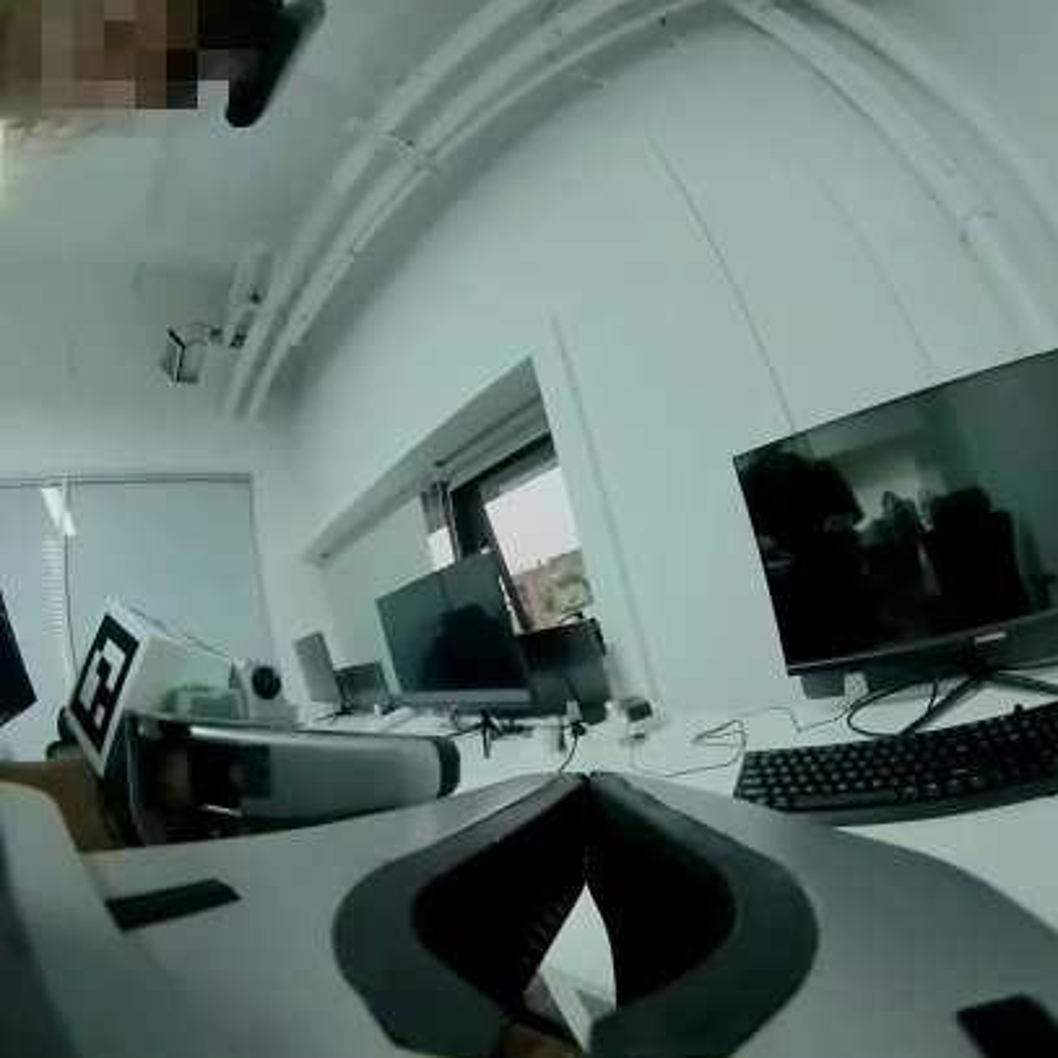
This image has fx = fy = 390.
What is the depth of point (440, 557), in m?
1.699
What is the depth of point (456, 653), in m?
0.983
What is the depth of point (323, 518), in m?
2.019
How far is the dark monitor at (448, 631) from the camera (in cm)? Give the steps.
Physical size ≈ 35.9 cm
Edge pixels: (432, 575), (470, 707)
Size in pixels = √((470 − 432)² + (707 − 575)²) = 137 px
Depth = focal length × physical size / size in pixels = 390 × 35.9 / 137 = 102.2 cm
